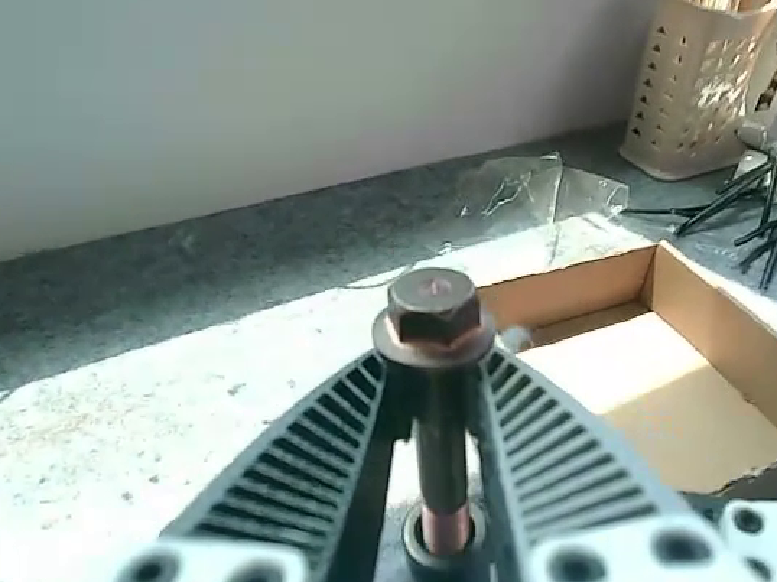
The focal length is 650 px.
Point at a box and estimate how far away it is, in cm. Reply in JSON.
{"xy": [640, 334], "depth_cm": 41.6}
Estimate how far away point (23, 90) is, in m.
0.380
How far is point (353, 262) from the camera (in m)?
0.456
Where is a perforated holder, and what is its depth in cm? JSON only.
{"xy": [701, 51], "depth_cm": 52.8}
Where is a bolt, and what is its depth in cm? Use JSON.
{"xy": [433, 305], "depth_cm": 11.1}
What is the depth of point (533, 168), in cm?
52.3
